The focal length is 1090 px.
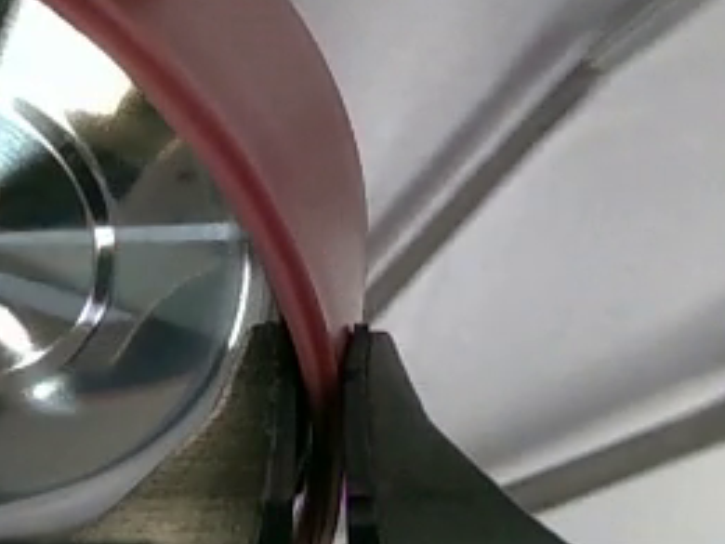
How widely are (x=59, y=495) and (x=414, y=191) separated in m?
0.147

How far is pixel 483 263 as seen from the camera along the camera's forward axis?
30.1 cm

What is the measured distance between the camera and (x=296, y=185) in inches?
4.80

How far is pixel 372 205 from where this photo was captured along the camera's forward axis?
11.50 inches

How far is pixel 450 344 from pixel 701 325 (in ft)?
0.237

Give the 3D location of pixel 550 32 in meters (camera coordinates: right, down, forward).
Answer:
(0.049, -0.063, 0.282)

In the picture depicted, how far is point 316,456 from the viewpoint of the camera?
4.91 inches

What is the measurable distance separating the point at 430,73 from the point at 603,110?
4.8cm

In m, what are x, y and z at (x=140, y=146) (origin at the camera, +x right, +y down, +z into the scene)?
(-0.031, -0.018, 0.153)

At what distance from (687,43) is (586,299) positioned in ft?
0.246

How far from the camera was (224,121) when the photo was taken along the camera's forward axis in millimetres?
105

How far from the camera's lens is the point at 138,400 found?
169 millimetres

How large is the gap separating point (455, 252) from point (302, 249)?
0.187 m

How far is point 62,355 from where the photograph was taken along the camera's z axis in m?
0.166

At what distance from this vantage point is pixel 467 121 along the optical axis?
0.288m

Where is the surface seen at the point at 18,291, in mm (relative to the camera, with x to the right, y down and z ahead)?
(-51, 3, 160)

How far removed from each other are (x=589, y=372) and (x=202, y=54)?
225 mm

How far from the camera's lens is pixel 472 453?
10.0 centimetres
